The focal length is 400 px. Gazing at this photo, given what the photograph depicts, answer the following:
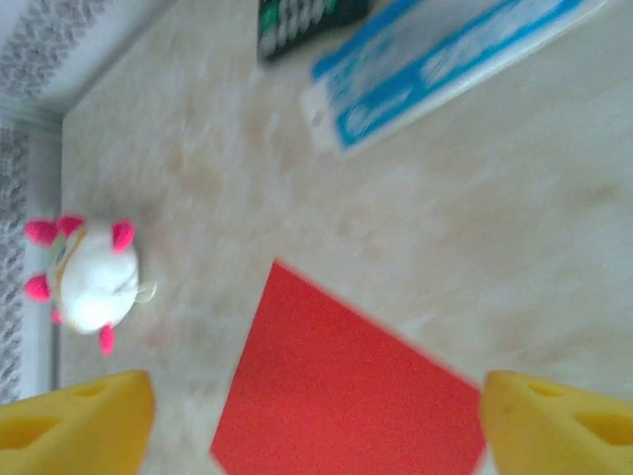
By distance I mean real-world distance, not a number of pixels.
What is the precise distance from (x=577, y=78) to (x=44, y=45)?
2.182ft

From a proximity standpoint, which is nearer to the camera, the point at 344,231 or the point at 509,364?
the point at 509,364

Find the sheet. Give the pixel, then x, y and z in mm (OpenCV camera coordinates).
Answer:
(346, 398), at (21, 111, 272)

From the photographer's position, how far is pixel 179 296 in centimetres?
41.2

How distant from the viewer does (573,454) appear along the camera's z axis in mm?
62

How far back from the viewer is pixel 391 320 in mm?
256

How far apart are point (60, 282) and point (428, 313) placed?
0.376m

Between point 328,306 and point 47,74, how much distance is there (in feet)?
2.059

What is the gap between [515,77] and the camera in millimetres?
221

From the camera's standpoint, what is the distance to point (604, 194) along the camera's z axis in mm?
190

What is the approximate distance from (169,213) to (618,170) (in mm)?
396

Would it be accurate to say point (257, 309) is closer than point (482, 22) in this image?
No

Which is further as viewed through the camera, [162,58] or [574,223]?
[162,58]

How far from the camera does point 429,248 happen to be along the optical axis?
0.800 ft

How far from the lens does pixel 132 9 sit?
0.516 metres

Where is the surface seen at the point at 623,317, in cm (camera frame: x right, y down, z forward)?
(14.1, 3.7, 18.1)

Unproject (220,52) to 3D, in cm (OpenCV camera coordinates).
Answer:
(-9.8, -18.8, 40.4)

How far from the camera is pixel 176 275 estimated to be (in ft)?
1.377
